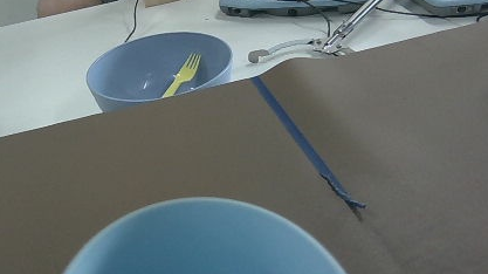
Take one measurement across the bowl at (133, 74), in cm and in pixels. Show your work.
Real size ≈ 19.4 cm
Edge pixels: (88, 84), (230, 48)
Size in pixels = sqrt((230 - 88)^2 + (84 - 48)^2) = 146 px
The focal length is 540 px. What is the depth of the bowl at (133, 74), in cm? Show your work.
Depth = focal length * real size / size in pixels = 540 * 19.4 / 146 = 71.8 cm
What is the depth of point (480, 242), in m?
0.38
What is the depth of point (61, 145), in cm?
57.7
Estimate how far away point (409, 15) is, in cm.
92.6
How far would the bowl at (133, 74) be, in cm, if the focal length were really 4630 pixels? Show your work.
Depth = focal length * real size / size in pixels = 4630 * 19.4 / 146 = 615.2 cm
